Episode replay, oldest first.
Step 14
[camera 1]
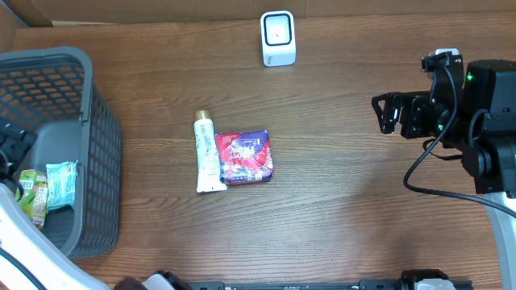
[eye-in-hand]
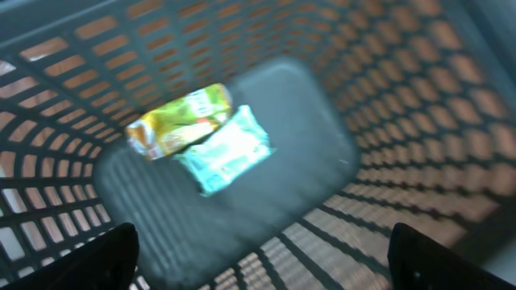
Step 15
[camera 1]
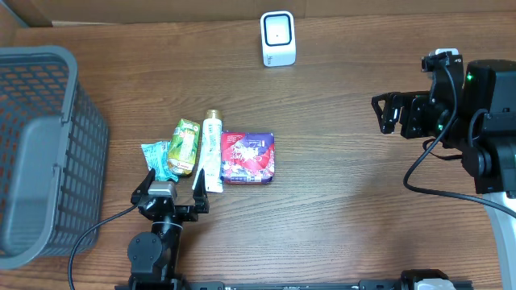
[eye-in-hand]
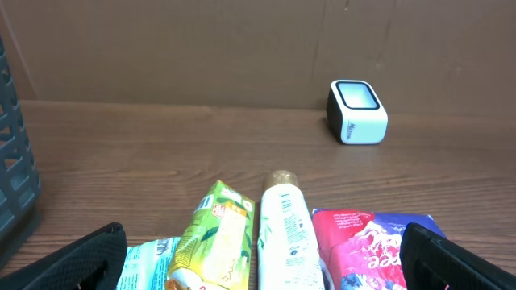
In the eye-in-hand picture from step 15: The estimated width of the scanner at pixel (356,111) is 0.112 m.
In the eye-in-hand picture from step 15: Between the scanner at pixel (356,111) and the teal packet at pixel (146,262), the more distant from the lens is the scanner.
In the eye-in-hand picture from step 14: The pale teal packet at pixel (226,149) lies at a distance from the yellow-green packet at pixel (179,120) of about 0.073 m.
